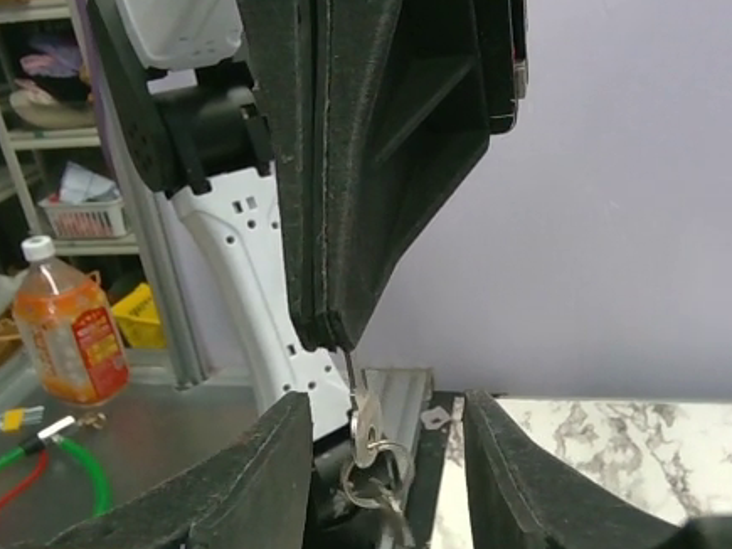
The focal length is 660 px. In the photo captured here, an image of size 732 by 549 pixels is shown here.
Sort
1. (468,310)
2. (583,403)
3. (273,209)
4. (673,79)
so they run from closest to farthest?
(273,209), (673,79), (583,403), (468,310)

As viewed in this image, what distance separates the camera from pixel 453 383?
80.1 cm

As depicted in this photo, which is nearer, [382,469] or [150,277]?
[382,469]

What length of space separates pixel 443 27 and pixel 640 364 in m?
0.664

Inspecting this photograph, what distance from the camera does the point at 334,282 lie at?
130mm

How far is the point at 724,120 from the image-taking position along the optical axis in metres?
0.608

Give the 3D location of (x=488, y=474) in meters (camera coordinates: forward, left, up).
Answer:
(0.092, -0.018, -0.028)

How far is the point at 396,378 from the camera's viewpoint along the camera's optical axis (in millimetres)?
793

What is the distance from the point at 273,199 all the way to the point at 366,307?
1.122 feet

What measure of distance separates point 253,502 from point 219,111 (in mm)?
393

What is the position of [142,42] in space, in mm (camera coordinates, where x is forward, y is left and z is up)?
(420, 135, 140)

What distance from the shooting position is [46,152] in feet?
7.872

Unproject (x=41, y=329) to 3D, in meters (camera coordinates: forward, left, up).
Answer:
(0.755, 0.360, -0.062)

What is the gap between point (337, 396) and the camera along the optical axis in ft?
1.566

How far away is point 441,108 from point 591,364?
640 mm

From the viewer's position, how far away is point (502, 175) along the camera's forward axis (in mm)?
675

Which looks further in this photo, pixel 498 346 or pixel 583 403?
pixel 498 346

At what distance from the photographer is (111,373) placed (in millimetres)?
804

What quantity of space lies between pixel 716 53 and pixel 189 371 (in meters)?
0.670

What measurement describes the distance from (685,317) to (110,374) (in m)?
0.667

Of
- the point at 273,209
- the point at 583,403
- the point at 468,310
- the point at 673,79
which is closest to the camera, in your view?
the point at 273,209

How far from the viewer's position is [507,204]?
68.8cm
